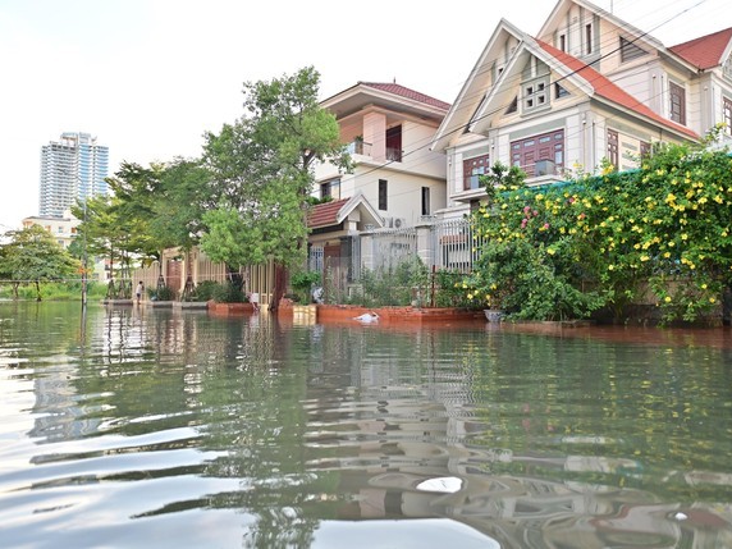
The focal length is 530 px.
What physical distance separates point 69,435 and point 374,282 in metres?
12.0

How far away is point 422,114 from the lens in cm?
2772

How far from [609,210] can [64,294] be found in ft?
176

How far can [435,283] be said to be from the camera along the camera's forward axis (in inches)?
516

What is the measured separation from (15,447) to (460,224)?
453 inches

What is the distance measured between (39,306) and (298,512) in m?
30.4

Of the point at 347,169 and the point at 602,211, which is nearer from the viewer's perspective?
the point at 602,211

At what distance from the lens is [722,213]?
354 inches

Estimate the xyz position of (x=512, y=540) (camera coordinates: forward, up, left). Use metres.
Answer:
(1.56, -0.78, -0.43)

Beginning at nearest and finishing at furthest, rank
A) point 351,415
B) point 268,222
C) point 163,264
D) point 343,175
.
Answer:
point 351,415 → point 268,222 → point 343,175 → point 163,264

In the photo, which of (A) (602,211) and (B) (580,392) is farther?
(A) (602,211)

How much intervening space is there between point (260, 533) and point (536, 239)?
1022cm

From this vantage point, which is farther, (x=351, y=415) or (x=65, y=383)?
(x=65, y=383)

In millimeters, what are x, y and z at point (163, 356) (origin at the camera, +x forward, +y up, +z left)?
(6335, -972, 2408)

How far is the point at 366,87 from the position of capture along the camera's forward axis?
2459 cm

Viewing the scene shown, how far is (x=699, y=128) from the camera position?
22760mm

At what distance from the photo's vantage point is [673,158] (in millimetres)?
9452

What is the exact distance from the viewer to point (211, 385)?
14.0ft

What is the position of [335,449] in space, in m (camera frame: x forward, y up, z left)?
(2.51, -0.83, 0.14)

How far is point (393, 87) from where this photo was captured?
1087 inches

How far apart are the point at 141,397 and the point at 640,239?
8.95 meters

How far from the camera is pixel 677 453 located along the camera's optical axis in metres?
2.32

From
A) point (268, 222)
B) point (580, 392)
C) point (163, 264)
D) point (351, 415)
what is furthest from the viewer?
point (163, 264)
